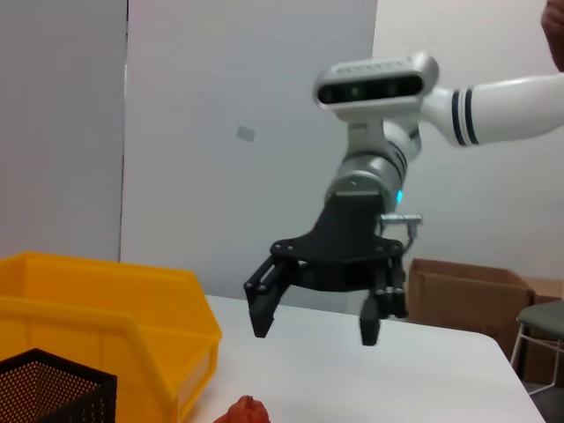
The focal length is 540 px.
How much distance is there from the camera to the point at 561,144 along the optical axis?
109.20 inches

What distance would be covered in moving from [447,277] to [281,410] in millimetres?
2178

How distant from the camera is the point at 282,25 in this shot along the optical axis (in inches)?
34.28

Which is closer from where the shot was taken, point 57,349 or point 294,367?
point 57,349

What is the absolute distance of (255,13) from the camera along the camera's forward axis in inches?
34.06

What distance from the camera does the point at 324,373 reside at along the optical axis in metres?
0.612

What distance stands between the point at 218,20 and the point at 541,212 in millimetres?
2473

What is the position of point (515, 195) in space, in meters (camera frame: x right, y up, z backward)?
(1.238, 0.098, -2.805)

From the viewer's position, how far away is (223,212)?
2.986 ft

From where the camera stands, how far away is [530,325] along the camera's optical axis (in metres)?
2.120

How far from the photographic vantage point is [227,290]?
93.0cm

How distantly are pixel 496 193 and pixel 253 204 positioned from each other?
87.69 inches

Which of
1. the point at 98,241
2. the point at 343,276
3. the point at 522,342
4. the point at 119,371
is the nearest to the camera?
the point at 343,276

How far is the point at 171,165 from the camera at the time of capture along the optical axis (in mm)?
892

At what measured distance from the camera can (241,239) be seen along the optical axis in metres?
0.918

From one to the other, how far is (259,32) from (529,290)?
2150 mm

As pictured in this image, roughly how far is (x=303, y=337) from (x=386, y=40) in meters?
2.178

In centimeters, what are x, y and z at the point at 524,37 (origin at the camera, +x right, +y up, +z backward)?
(119.4, 85.0, -260.2)

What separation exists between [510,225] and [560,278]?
406 mm

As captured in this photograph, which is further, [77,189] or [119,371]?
[77,189]

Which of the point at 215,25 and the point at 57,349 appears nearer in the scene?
the point at 57,349

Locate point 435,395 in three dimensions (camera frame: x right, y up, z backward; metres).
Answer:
(0.172, -0.195, -0.582)

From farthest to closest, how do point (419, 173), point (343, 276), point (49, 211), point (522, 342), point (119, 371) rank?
point (419, 173) → point (522, 342) → point (49, 211) → point (119, 371) → point (343, 276)
